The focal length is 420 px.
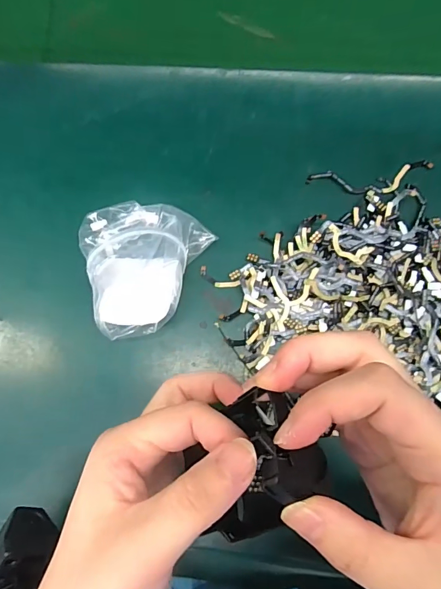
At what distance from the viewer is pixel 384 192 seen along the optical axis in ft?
1.024

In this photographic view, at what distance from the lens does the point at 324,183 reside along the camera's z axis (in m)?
0.314

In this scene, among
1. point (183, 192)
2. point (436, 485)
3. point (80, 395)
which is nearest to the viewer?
point (436, 485)

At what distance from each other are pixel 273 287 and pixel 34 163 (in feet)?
0.668

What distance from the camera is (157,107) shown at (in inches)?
12.89

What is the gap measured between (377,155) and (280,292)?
126 mm

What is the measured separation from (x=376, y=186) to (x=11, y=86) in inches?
11.28

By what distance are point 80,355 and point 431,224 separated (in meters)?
0.263

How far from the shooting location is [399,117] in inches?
12.73

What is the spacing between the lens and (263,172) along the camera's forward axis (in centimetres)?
31.5

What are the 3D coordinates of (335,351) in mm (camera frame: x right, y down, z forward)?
(46, 24, 169)

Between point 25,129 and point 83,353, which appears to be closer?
point 83,353

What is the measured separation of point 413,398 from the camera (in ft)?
0.485

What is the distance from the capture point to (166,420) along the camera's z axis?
0.175 metres

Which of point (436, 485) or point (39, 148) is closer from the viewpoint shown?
point (436, 485)

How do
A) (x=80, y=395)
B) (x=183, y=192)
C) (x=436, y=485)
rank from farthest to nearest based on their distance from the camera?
1. (x=183, y=192)
2. (x=80, y=395)
3. (x=436, y=485)

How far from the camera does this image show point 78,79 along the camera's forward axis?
337 mm

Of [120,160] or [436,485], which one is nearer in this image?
[436,485]

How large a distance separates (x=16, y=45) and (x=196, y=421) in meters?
0.345

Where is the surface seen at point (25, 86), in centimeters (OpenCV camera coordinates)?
(-15.2, -16.0, 33.5)

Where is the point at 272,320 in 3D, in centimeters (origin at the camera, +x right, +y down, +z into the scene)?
(3.5, 1.9, 28.4)

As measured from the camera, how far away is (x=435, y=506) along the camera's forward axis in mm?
145
